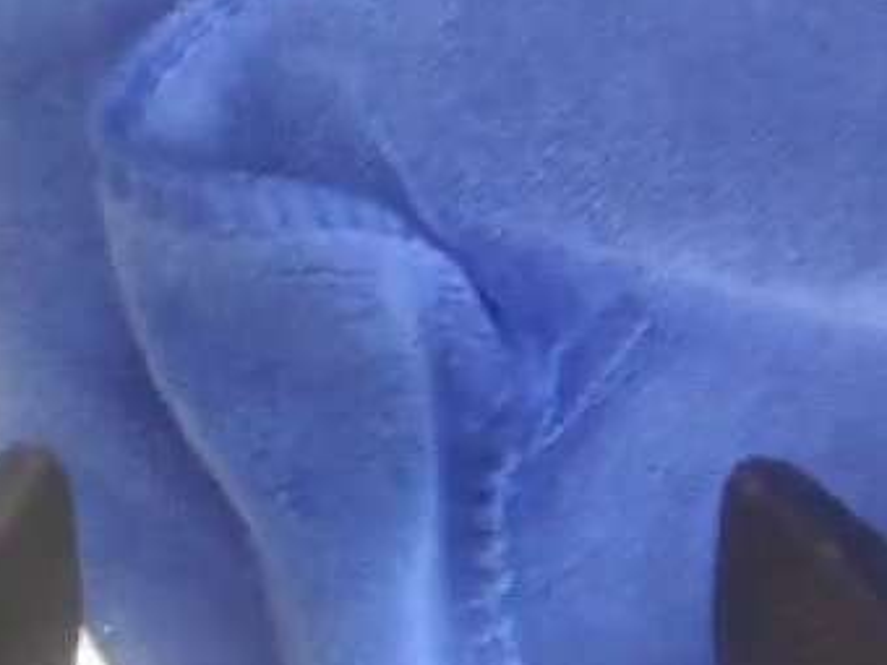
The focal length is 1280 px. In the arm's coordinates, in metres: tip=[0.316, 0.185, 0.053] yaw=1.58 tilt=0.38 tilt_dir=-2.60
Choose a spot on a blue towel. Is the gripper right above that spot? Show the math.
Blue towel: at (632, 69)
Where the gripper would land: (443, 461)
Offset right in the image ≈ 0.021 m
Offset up in the image ≈ 0.048 m
Image right, in the arm's axes = (cos(yaw), sin(yaw)) = (cos(1.58), sin(1.58)) = (-0.009, 1.000)
Image up, in the arm's axes = (-sin(yaw), cos(yaw)) = (-1.000, -0.009)
Move = offset right · image right + offset up · image up = 0.021 · (-0.009, 1.000) + 0.048 · (-1.000, -0.009) = (-0.048, 0.021) m
Goal = tip + move = (0.316, 0.185) + (-0.048, 0.021) = (0.268, 0.206) m
Distance to move = √((-0.048)² + 0.021²) = 0.052 m
Lined up (within 0.02 m)? 0.052 ≥ 0.02, so no
